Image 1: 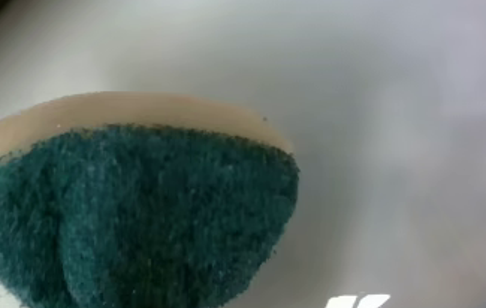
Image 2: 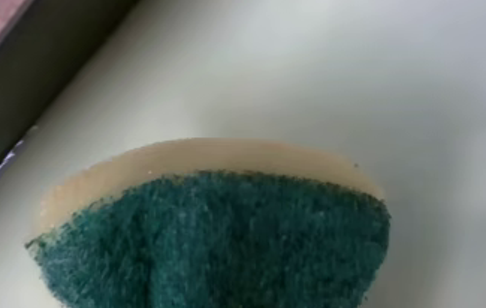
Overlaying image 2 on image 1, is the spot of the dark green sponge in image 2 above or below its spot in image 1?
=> below
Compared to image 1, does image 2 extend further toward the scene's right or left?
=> left
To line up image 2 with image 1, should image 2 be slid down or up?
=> up
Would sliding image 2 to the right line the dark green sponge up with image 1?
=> no
